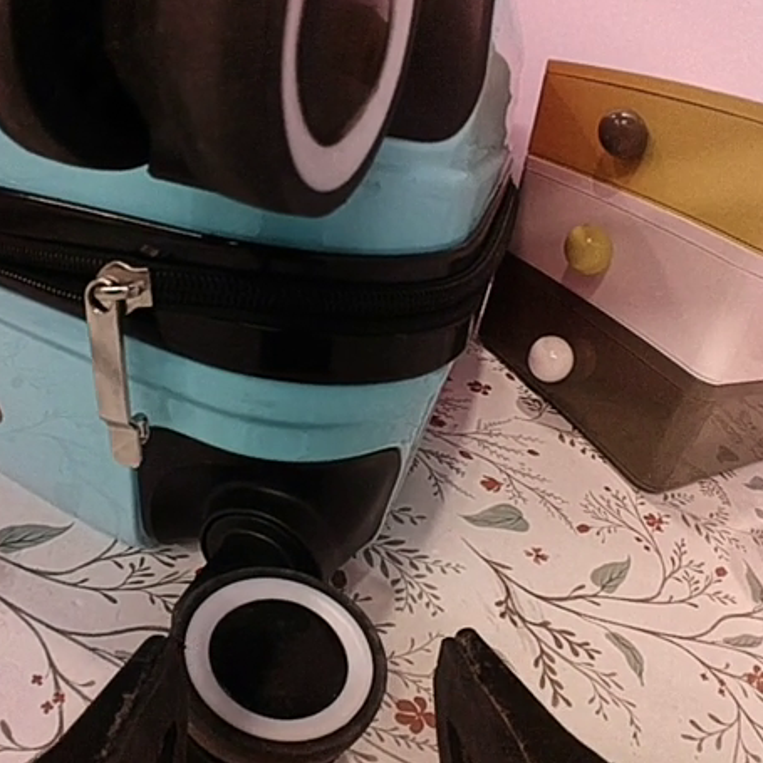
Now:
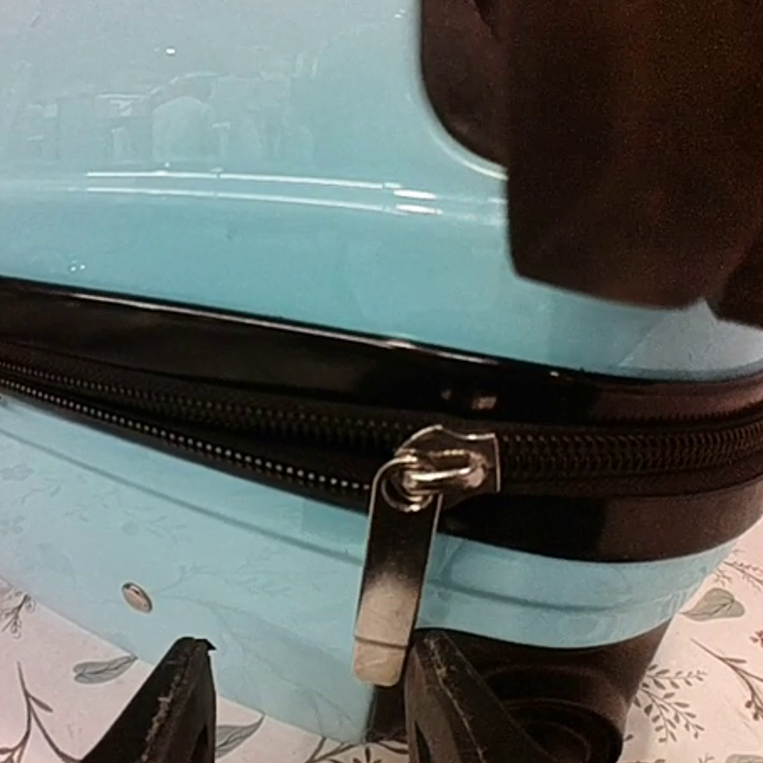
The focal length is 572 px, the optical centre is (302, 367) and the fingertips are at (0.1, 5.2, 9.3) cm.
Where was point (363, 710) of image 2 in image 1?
[130, 497]
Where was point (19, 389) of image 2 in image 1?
out of view
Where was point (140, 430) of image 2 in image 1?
out of view
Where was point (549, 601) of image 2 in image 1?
[222, 407]
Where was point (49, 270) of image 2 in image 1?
out of view
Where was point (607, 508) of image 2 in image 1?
[240, 333]
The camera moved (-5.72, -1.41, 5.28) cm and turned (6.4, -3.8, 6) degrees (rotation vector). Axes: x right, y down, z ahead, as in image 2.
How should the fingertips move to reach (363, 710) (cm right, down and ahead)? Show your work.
Same point in image 1: (130, 497)
Lens distortion: too large to triangulate
Depth by eye ~ 12.9 cm
Right of the camera ~ 1.6 cm
Down from the camera ~ 8.9 cm
From the fingertips = (right, down, depth) - fingertips = (1.6, 8.9, 12.9) - (0.1, 5.2, 9.3) = (1.5, 3.7, 3.6) cm
If I closed now, would that point be between the fingertips? no
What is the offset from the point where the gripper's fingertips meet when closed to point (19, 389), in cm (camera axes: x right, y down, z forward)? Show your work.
Same point in image 1: out of view, so can't triangulate
Depth by eye ~ 11.0 cm
Right of the camera ~ -6.0 cm
Down from the camera ~ 0.5 cm
From the fingertips = (right, down, depth) - fingertips = (-6.0, 0.5, 11.0) - (0.1, 5.2, 9.3) = (-6.1, -4.7, 1.7) cm
If I closed now, would that point be between the fingertips? no
